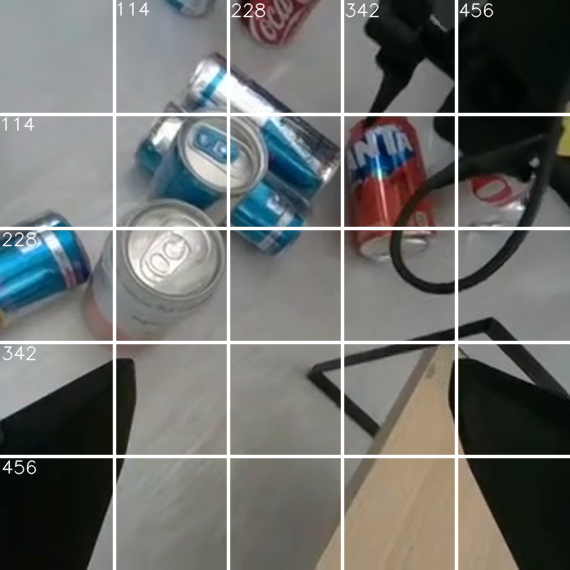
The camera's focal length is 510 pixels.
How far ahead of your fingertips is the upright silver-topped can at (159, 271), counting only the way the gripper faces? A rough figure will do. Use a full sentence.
The approach depth from the fingertips to the upright silver-topped can at (159, 271) is about 15 centimetres.
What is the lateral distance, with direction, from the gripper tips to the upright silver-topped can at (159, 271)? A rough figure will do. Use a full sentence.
The left-right offset of the upright silver-topped can at (159, 271) with respect to the end effector is 5 centimetres left.
